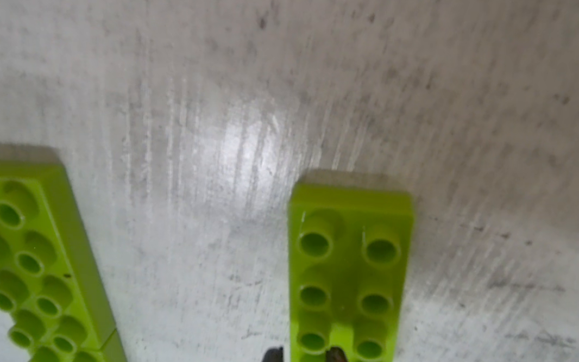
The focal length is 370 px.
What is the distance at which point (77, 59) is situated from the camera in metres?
0.096

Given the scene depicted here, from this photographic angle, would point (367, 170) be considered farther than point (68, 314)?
No

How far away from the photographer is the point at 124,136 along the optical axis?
104mm

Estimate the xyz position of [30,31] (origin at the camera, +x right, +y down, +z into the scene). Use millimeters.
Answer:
(-66, -36, 95)

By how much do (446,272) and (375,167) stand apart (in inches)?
1.52

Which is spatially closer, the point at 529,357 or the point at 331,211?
the point at 331,211

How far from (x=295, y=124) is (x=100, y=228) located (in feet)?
0.237

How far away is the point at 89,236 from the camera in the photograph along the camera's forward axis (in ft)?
0.401

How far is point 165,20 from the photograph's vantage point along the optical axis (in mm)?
88

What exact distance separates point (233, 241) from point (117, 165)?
4.0 cm

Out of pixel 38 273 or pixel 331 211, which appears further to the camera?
pixel 38 273

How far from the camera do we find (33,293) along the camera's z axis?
12.4 centimetres

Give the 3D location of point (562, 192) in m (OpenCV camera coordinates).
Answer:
(0.071, 0.003, 0.091)

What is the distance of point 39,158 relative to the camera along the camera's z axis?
0.112 meters

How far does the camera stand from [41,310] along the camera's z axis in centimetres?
12.2

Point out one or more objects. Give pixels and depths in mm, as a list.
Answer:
- scuffed white tabletop [339, 15]: 81 mm
- lone lime-green studded plastic brick [350, 287]: 99 mm

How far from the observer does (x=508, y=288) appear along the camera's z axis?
0.106 m

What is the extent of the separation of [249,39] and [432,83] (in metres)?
0.045
